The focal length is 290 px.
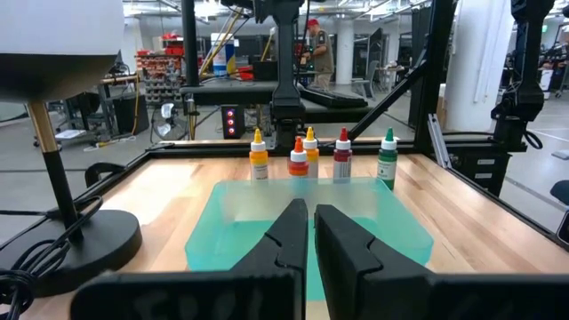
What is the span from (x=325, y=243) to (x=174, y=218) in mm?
483

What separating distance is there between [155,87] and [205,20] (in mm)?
1225

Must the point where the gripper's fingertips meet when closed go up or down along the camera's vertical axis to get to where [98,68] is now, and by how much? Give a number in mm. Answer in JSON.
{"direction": "up", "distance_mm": 130}

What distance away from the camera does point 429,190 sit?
0.578 metres

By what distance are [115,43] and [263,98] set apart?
0.711m

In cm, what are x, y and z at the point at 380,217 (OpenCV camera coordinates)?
(14.6, 8.5, 45.1)

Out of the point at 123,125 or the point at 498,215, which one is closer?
the point at 498,215

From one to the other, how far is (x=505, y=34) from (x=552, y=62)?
1957 millimetres

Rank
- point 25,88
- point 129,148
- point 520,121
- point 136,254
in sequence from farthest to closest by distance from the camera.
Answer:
point 129,148, point 520,121, point 136,254, point 25,88

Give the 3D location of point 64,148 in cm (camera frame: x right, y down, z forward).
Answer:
(-287.8, -19.3, 368.2)

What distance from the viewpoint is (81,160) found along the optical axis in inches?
130.39

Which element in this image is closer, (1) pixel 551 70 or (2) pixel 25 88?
(2) pixel 25 88

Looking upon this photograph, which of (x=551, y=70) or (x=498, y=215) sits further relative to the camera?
(x=551, y=70)

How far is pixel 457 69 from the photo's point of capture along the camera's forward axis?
139.24 inches

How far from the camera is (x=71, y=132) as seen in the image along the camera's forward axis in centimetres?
395.4

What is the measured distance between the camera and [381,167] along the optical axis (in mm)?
575

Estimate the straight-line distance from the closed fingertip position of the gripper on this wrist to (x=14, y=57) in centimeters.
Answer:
33.5

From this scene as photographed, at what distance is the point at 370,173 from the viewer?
69.3cm

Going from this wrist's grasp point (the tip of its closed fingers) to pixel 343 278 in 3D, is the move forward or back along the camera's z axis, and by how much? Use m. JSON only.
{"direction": "back", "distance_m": 0.040}

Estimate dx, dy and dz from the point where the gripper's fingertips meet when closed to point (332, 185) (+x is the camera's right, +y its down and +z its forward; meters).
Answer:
(0.063, 0.017, 0.352)

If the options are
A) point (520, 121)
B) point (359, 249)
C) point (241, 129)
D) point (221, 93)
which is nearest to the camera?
point (359, 249)

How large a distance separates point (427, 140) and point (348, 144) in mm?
357

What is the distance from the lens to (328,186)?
18.16 inches

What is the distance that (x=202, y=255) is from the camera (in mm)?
314

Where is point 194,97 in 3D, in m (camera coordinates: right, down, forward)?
(-0.361, -0.255, 1.118)

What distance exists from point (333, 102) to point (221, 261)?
0.807 meters

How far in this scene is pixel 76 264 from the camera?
1.146 ft
